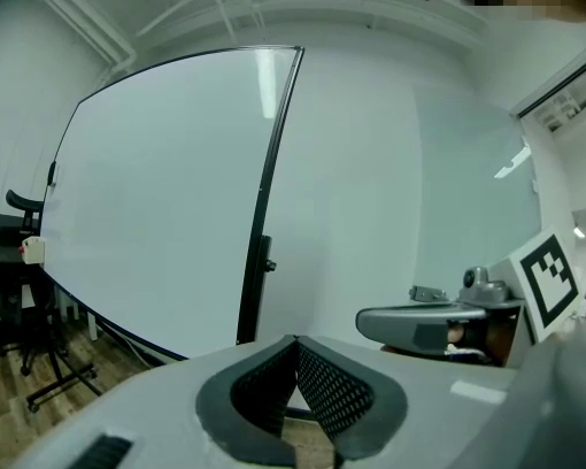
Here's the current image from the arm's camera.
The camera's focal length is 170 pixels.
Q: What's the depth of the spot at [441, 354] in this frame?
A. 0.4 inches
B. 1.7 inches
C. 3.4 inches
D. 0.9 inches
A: C. 3.4 inches
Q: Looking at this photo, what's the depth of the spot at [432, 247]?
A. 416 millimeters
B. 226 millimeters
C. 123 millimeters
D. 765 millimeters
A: D. 765 millimeters
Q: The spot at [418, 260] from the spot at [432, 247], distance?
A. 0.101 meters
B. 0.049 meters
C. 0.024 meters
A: A. 0.101 meters
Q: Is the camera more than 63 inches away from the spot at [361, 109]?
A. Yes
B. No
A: B. No
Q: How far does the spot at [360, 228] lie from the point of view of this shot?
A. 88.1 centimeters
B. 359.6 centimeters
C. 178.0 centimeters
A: A. 88.1 centimeters
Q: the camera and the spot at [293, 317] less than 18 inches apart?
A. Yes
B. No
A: B. No
